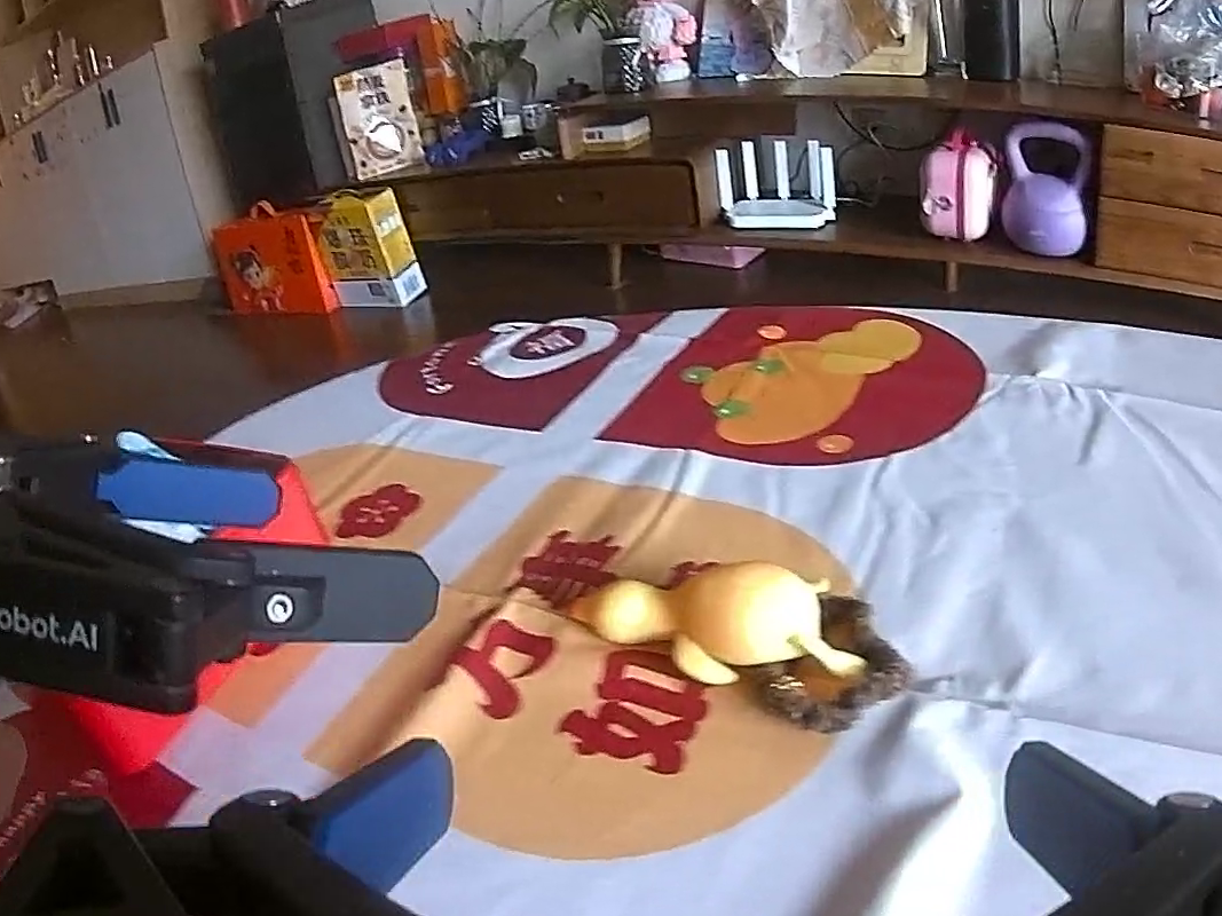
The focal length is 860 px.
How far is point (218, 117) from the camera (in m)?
2.055
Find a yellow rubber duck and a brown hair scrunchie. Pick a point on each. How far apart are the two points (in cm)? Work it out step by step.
Yellow rubber duck: pixel (749, 614), depth ≈ 32.7 cm
Brown hair scrunchie: pixel (825, 707), depth ≈ 31.1 cm
Offset in the image plane ≈ 4.3 cm
Depth offset = 32.7 - 31.1 = 1.6 cm
Total distance = √(offset in the image plane² + depth offset²) = √(4.3² + 1.6²) = 4.6 cm
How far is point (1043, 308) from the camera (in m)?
1.626
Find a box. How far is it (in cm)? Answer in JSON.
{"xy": [272, 267], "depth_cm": 216.2}
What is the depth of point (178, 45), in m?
2.015
